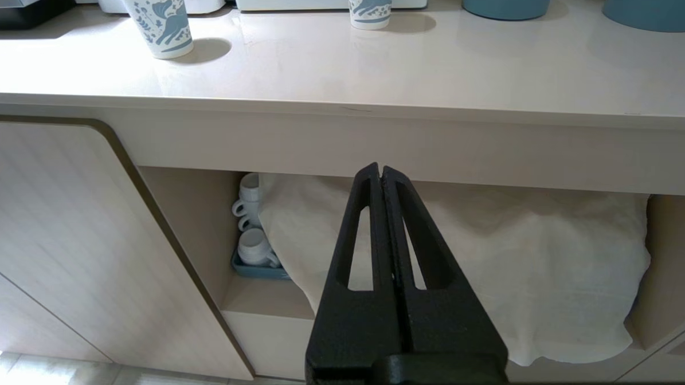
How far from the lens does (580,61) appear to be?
0.409 m

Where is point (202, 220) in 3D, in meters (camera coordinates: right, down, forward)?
(-0.246, 0.050, 0.661)

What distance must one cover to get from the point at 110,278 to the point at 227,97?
494mm

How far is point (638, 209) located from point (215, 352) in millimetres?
910

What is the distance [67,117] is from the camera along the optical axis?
0.433m

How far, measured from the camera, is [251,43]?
18.69 inches

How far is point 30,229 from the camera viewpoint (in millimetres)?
598

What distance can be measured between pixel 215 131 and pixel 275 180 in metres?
0.318

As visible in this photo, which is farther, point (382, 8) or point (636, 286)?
point (636, 286)

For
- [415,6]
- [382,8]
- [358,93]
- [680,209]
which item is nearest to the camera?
[358,93]

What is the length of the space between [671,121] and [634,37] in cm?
17.8

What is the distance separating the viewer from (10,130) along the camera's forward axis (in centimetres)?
44.7

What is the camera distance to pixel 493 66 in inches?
16.07

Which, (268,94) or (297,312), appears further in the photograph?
(297,312)

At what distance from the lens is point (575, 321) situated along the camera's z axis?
66.2 centimetres

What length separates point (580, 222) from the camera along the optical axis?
2.028 feet

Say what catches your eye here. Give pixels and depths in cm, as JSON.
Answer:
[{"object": "white cloth", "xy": [497, 258], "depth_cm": 64.1}]

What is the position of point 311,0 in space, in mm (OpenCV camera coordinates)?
(-44, -274, 534)
